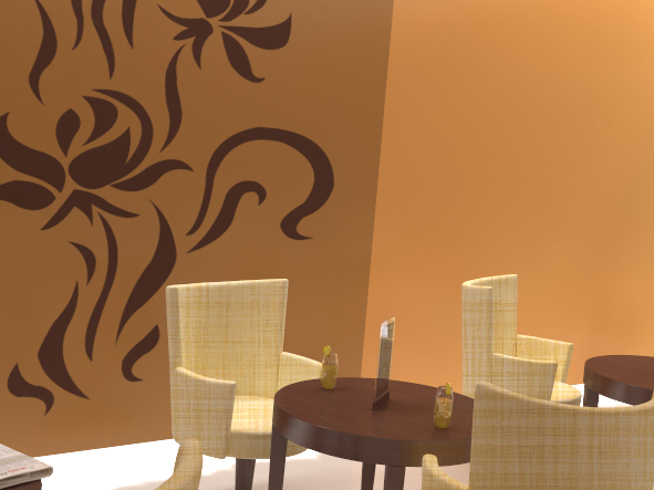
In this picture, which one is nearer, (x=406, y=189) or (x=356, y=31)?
(x=356, y=31)

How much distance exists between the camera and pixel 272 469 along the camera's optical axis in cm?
382

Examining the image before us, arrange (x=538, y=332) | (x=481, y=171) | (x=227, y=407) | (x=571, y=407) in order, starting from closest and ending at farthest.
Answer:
(x=571, y=407) < (x=227, y=407) < (x=481, y=171) < (x=538, y=332)

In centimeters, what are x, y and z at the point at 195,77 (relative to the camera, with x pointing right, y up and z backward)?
(-66, 84, -487)

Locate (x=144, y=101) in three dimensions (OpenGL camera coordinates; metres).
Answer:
(-0.88, 0.70, -4.71)

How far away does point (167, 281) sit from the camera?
16.2 feet

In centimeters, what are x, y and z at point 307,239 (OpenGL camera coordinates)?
(-11, 3, -544)

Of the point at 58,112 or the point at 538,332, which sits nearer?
the point at 58,112

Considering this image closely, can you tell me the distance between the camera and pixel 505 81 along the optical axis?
626 centimetres

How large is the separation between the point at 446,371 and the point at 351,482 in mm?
1511

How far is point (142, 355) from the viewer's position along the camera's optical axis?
16.1 feet

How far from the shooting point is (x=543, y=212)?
21.9 feet

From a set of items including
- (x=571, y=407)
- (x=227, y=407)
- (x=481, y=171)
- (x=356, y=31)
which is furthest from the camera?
(x=481, y=171)

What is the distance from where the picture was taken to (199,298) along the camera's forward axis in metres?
4.51

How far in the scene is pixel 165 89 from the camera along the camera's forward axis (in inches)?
188

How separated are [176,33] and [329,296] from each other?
1739 mm

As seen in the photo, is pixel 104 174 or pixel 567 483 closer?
pixel 567 483

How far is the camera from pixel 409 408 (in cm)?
384

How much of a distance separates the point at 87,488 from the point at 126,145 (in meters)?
1.61

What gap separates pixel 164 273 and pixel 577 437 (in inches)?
103

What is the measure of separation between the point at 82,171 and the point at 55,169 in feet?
0.43

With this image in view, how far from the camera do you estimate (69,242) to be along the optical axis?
4.57 m

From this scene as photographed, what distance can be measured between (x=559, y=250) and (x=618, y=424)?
4069 mm
